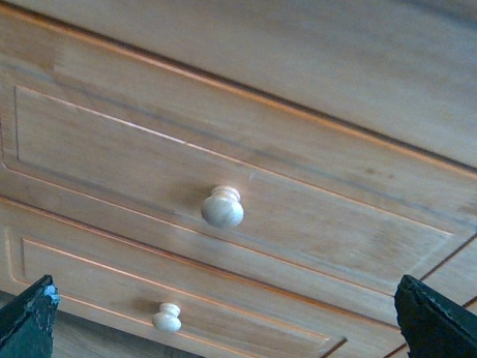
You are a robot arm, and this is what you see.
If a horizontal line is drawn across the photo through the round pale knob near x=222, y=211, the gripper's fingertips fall below it.
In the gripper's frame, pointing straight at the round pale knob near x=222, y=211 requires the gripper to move down.
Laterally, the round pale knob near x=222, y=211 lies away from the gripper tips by 1.3 cm right.
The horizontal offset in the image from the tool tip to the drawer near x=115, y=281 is 6.8 cm left.
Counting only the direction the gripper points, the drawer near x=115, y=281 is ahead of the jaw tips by 18.9 cm.
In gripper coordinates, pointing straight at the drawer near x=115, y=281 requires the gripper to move down.
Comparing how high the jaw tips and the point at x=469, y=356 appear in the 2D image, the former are higher.
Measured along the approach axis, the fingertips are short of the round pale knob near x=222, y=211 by 12.5 cm.
